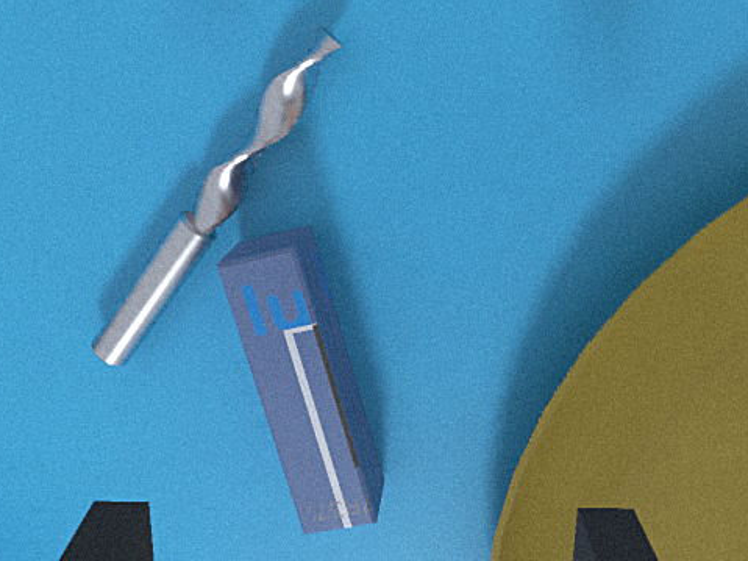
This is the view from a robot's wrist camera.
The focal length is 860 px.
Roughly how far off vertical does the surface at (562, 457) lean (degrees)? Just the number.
65
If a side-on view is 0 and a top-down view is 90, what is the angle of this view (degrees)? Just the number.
71
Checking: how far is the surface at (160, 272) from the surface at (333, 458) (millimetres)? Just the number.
56
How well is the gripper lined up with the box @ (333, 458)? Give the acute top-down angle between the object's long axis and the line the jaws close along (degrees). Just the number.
75
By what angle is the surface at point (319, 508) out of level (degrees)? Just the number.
0
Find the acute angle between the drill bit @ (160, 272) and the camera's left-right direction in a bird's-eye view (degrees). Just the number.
53
